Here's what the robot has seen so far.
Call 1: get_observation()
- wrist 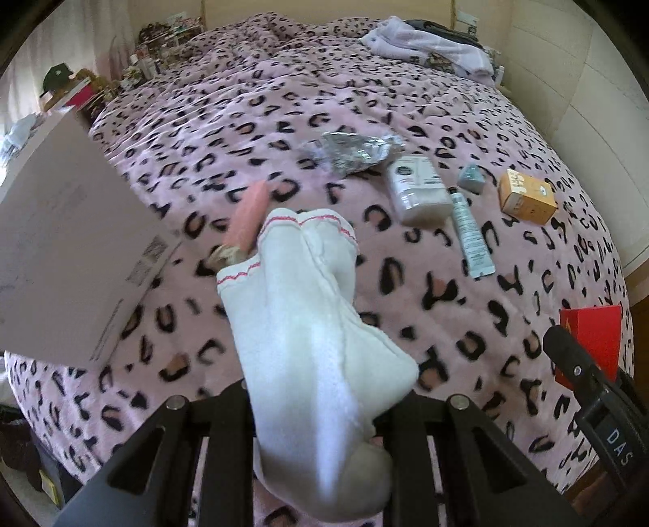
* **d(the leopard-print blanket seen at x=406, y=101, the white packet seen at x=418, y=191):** 12 in
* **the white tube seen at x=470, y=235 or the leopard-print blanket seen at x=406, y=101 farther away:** the leopard-print blanket
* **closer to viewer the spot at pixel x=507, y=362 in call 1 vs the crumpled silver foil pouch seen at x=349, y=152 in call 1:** the spot at pixel x=507, y=362 in call 1
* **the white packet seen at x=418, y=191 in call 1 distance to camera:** 9 in
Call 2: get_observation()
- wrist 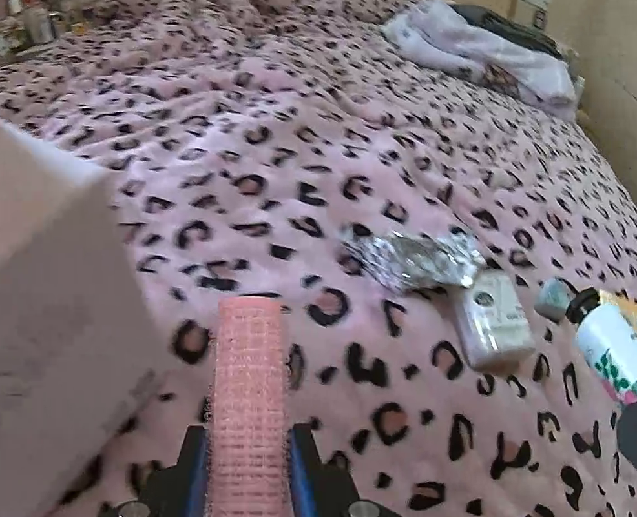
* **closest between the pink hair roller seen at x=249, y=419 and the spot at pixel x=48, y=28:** the pink hair roller seen at x=249, y=419
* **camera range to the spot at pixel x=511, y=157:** 24 in
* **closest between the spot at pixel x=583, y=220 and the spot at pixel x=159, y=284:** the spot at pixel x=159, y=284
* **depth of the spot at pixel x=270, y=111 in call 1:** 14 in
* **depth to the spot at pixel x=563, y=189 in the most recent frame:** 23 in
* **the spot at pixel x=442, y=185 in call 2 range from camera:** 19 in
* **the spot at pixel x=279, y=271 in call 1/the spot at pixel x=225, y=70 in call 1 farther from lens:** the spot at pixel x=225, y=70 in call 1
